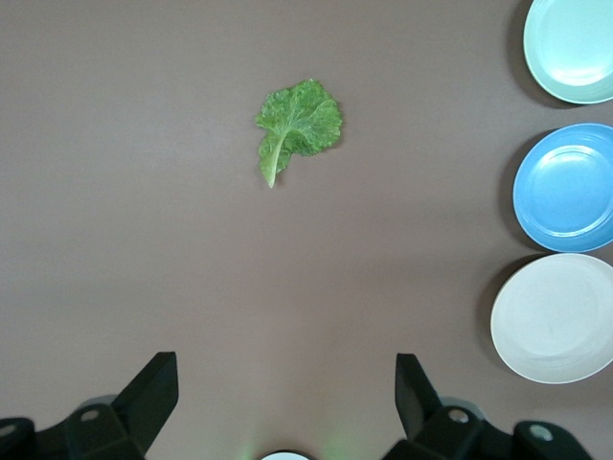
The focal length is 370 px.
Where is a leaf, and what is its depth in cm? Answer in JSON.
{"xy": [301, 119], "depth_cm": 56.8}
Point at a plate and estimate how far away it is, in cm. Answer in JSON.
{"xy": [552, 313], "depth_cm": 61.6}
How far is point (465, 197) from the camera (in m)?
0.596
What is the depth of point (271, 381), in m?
0.665
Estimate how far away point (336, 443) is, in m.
0.682
